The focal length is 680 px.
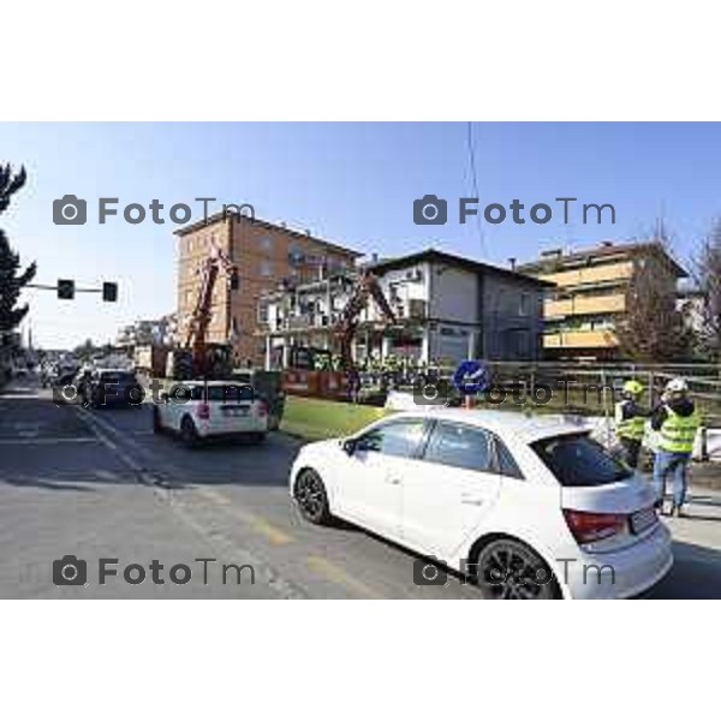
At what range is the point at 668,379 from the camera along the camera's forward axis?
1419 centimetres

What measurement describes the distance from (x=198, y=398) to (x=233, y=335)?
146 ft

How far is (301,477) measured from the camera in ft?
25.8

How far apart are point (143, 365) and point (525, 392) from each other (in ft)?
89.4

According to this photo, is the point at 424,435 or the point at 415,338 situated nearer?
the point at 424,435

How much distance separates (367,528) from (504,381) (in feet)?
58.1

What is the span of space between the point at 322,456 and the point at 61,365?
4656cm

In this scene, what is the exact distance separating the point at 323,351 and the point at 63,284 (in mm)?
10664

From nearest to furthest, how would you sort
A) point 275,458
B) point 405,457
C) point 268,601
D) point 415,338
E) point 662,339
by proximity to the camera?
point 268,601
point 405,457
point 275,458
point 662,339
point 415,338

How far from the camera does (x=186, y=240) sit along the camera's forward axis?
238 ft

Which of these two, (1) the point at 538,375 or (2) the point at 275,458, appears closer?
(2) the point at 275,458

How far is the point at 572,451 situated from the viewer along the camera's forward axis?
551 centimetres

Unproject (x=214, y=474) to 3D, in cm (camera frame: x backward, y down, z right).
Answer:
(-1077, 180, -231)

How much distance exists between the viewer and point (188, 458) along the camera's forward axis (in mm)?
12359

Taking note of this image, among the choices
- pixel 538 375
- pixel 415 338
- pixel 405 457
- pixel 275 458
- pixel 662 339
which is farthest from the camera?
pixel 415 338

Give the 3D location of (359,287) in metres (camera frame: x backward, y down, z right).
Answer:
(-26.19, -2.79, -0.02)

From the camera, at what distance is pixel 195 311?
29438mm

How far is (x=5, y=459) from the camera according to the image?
40.4 feet

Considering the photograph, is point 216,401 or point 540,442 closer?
point 540,442

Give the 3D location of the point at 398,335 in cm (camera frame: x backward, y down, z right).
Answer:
(-3822, -138, 212)

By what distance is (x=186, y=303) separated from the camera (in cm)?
6825

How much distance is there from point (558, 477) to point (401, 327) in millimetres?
31876

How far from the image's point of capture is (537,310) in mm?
43656
